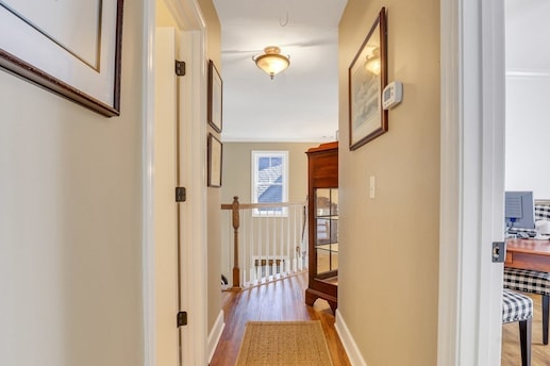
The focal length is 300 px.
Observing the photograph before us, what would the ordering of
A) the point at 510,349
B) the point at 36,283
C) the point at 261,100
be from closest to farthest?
the point at 36,283 → the point at 510,349 → the point at 261,100

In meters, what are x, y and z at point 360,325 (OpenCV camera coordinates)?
(0.52, 0.87, 1.79)

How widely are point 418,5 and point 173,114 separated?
1.33m

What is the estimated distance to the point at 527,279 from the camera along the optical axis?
7.00 feet

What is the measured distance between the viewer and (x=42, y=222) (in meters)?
0.62

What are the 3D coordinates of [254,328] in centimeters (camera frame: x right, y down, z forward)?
(-17, 121, 243)

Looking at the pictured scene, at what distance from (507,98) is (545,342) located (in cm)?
284

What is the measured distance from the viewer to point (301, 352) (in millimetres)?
2027

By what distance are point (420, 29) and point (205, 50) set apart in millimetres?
1277

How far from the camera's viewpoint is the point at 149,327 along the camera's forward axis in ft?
3.50

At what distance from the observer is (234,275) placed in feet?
11.5

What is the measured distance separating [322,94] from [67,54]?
3.73 m

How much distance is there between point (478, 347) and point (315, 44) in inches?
103

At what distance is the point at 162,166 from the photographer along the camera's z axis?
5.78 ft

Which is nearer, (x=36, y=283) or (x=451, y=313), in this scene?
(x=36, y=283)

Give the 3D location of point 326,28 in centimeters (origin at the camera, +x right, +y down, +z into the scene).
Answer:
(42, -127, 251)

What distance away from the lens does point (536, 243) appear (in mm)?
2099

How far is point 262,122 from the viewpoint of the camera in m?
5.77

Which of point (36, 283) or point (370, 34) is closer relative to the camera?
point (36, 283)

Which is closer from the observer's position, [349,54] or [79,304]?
[79,304]

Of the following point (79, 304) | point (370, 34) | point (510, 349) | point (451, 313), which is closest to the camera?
point (79, 304)

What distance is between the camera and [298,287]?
359cm

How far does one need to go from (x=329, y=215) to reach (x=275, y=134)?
4243mm
